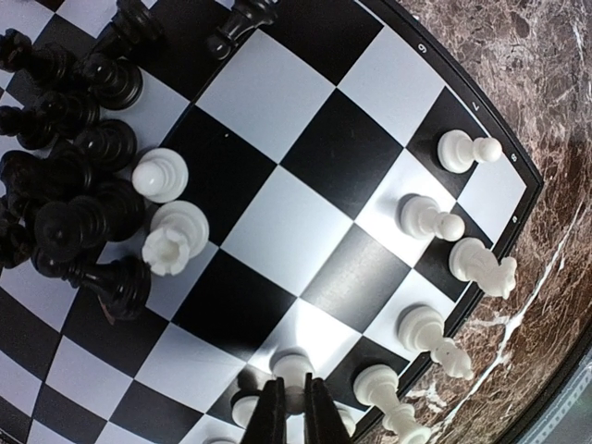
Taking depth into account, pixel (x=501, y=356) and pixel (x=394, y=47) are 7.5 inches apart.
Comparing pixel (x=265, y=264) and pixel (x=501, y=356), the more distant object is pixel (x=501, y=356).
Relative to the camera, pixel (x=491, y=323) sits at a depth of 6.0 inches.
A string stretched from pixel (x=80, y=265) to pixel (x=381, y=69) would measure 4.3 inches.
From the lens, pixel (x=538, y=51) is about 4.9 inches away.
